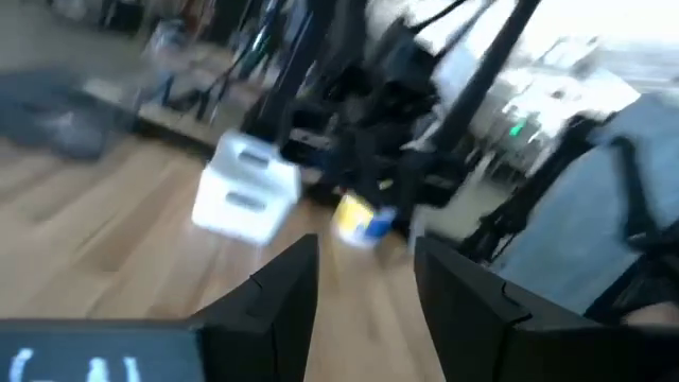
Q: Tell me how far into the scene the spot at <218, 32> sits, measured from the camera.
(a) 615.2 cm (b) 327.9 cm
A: (b) 327.9 cm
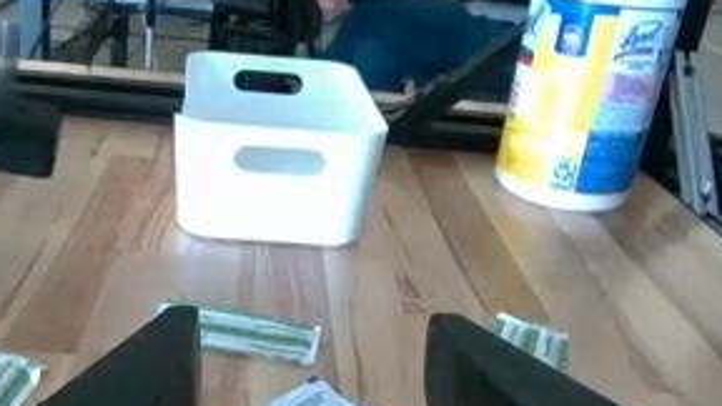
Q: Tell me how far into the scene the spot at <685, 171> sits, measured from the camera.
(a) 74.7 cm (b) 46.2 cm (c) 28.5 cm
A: (a) 74.7 cm
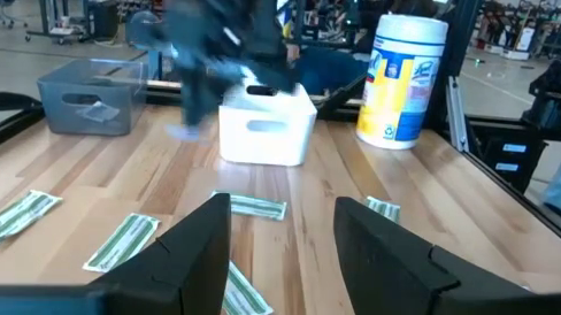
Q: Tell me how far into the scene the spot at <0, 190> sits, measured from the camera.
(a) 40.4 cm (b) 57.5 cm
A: (a) 40.4 cm
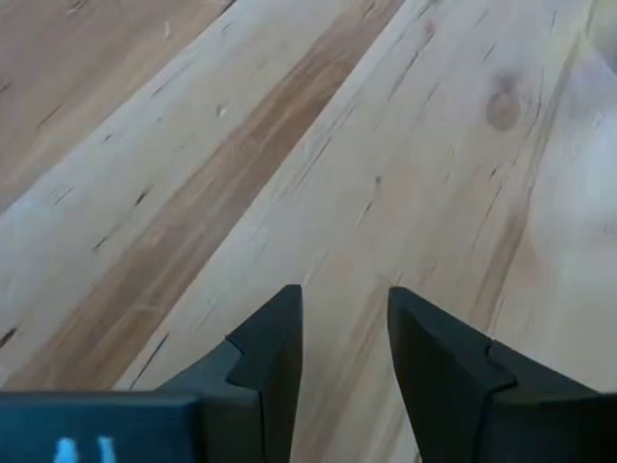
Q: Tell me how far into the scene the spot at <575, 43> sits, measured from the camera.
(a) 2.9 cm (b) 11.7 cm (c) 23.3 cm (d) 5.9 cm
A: (c) 23.3 cm
